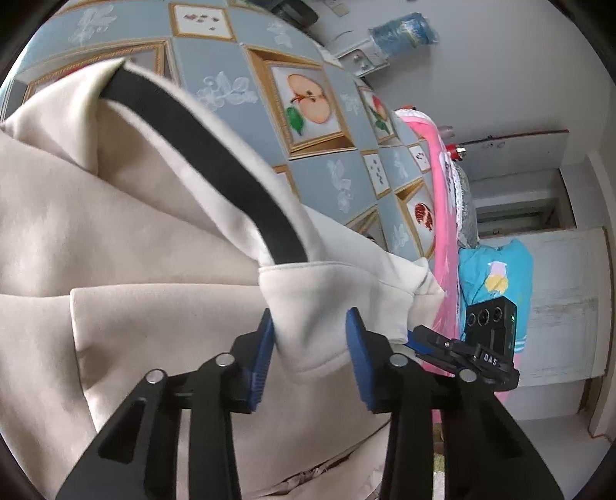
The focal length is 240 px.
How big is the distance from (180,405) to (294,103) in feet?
0.793

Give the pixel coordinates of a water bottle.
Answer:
(404, 32)

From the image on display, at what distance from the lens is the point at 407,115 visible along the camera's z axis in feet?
1.757

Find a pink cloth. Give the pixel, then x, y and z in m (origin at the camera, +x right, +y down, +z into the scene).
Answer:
[443, 191], at (0.324, -0.160, 0.484)

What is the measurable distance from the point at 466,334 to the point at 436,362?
0.319 feet

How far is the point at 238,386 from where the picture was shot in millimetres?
67

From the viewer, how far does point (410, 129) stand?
0.439 metres

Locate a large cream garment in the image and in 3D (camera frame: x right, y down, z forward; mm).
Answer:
(135, 238), at (-76, -9, 83)

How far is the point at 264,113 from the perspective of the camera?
0.164m

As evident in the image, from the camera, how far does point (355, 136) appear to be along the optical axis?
274 millimetres

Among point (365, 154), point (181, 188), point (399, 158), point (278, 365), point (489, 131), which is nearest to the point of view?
point (181, 188)

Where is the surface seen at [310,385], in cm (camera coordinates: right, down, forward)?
(0.2, 9.6, 16.0)

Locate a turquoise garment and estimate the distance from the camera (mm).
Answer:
[496, 269], 690 mm

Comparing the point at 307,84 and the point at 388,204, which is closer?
the point at 307,84

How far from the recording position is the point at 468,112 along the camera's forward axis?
140.8 centimetres

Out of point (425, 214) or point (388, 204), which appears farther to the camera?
point (425, 214)

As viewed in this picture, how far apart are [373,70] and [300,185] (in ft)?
5.259

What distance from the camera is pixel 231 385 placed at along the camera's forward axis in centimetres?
6.7

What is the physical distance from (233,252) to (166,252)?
1.45 inches

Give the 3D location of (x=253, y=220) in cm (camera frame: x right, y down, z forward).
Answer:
(-2.5, -1.7, 10.6)

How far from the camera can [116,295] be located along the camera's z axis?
0.069m

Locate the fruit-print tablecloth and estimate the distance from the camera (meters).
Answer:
[338, 184], 0.230 meters
